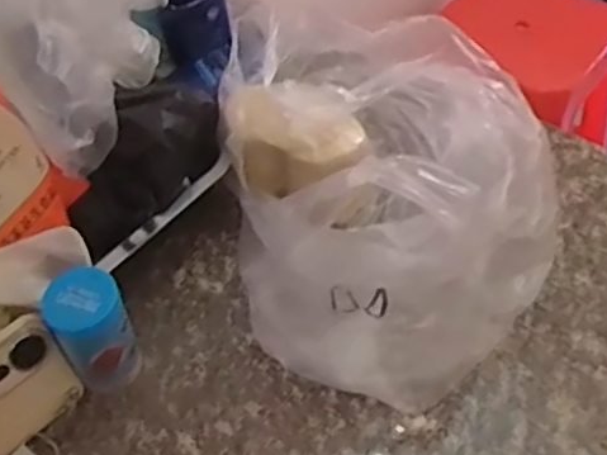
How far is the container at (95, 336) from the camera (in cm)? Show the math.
Opposite edges: (61, 273), (129, 380)
True size: about 8.7 cm
Size in pixels = sqrt((129 - 61)^2 + (380 - 273)^2) = 127 px
Focal length: about 740 px
Depth = focal length * true size / size in pixels = 740 * 8.7 / 127 = 50.7 cm
